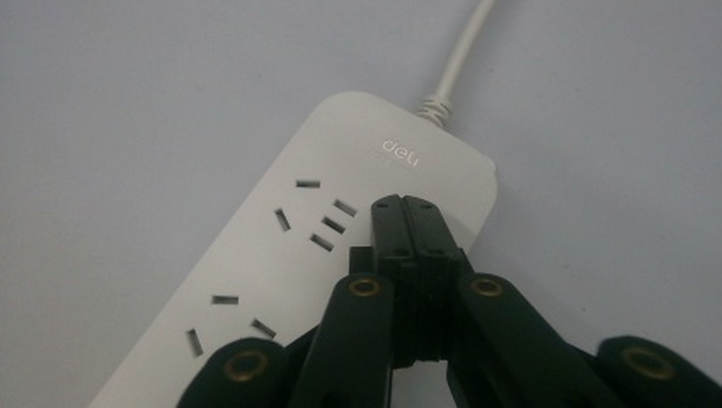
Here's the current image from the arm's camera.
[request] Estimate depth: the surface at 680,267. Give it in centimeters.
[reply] 13.9 centimeters
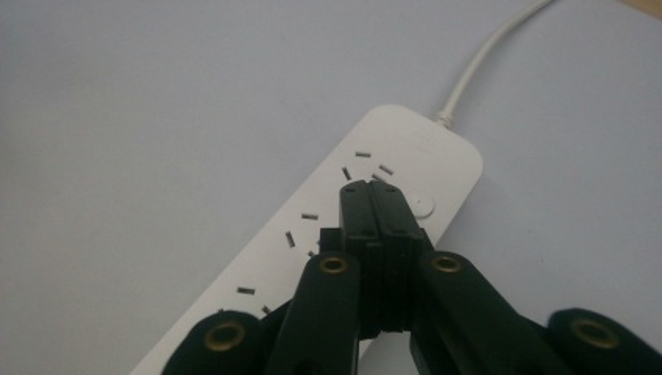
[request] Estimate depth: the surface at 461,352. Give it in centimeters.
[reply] 5.2 centimeters
